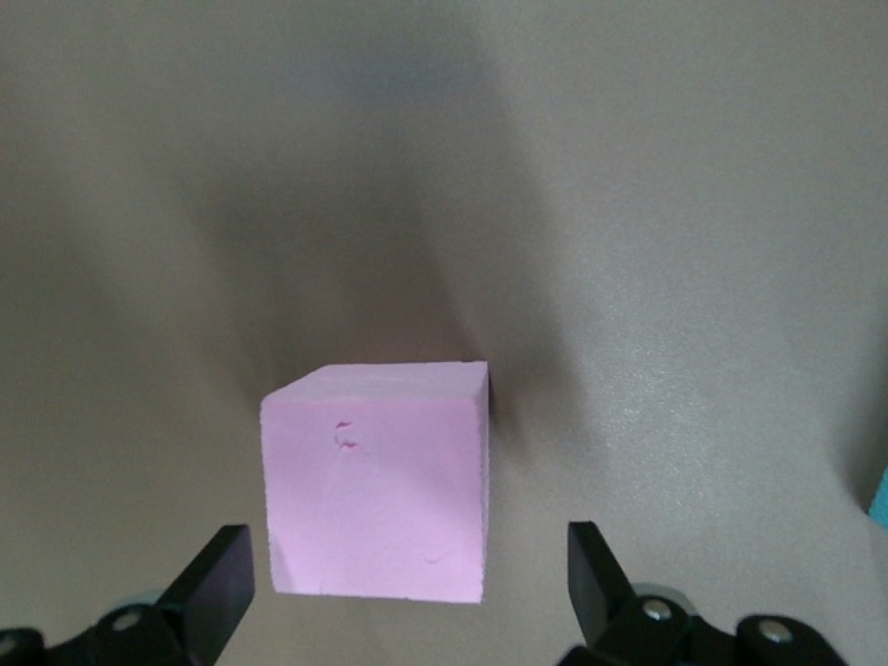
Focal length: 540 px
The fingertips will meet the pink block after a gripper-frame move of 0.8cm left, 3.1cm up and 1.7cm back.
